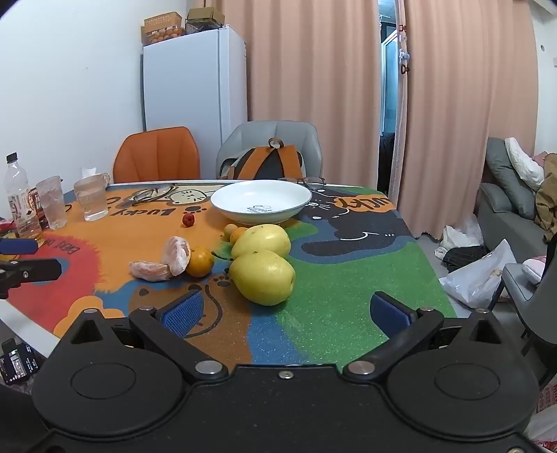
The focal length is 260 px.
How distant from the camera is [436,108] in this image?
1422 mm

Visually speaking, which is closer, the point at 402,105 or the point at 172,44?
the point at 172,44

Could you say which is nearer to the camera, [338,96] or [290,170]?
[290,170]

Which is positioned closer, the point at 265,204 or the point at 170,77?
the point at 265,204

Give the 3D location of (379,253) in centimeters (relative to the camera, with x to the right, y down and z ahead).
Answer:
(14.7, 3.7, 38.9)

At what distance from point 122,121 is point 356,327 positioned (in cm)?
143.5

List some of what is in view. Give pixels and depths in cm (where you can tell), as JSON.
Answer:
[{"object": "plastic bottle", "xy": [19, 199]}, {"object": "small red fruit", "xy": [188, 220], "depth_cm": 46.9}, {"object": "white bowl", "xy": [261, 202], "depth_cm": 56.4}]

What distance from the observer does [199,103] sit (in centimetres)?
120.5

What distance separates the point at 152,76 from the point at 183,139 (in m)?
0.46

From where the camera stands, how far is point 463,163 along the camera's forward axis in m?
1.57

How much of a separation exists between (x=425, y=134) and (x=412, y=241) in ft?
4.88

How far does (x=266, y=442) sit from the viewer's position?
3.6 cm

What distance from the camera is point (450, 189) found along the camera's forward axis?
1.67 metres

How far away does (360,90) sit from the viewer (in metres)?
1.49

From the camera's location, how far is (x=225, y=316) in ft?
0.90

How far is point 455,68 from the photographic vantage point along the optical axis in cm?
125.5

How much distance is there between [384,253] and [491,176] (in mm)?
1959

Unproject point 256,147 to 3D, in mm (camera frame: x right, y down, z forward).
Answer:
(-123, -348, 1055)
